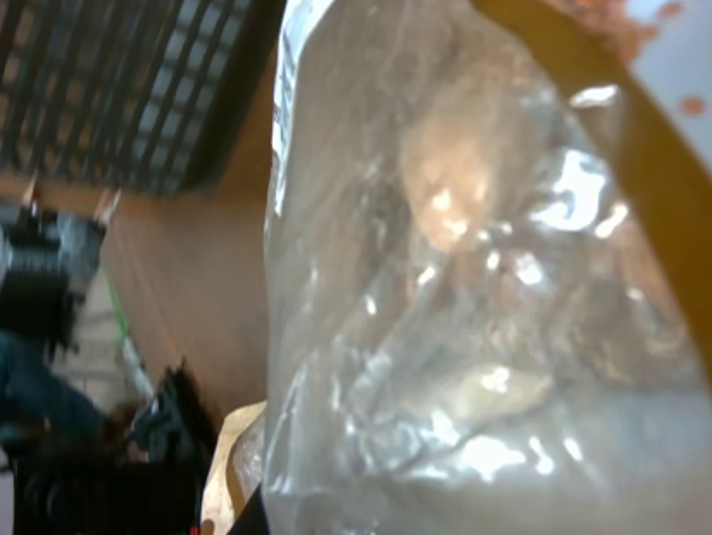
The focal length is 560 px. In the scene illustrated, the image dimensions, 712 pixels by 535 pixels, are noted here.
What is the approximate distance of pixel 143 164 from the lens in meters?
0.575

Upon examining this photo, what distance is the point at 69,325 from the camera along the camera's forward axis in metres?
3.205

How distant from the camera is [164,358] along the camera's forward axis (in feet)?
2.150

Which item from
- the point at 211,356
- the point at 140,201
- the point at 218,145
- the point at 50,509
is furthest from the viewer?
the point at 140,201

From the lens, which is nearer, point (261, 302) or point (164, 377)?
point (261, 302)

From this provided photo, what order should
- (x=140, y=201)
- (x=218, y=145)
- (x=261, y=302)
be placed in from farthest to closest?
1. (x=140, y=201)
2. (x=218, y=145)
3. (x=261, y=302)

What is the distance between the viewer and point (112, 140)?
0.544 metres

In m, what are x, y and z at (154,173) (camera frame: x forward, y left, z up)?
(0.587, 0.206, 0.097)

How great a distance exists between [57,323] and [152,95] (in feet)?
9.973

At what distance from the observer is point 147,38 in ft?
1.700

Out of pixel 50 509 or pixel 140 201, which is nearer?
pixel 50 509

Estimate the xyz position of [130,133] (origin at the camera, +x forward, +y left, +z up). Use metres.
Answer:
(0.551, 0.217, 0.129)

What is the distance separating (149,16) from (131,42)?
2.8cm

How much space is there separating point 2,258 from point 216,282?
10.660ft

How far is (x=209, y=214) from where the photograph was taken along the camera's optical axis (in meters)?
0.639

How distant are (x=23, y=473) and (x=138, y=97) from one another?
333mm

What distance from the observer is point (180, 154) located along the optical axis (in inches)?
23.25

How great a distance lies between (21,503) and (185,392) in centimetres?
18.6

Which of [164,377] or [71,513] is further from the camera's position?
[164,377]

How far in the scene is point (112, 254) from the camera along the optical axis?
866mm

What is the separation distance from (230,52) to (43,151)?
7.76 inches

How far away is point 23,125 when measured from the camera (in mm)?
495

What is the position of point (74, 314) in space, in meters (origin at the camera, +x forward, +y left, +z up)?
(3.226, 1.565, -0.264)
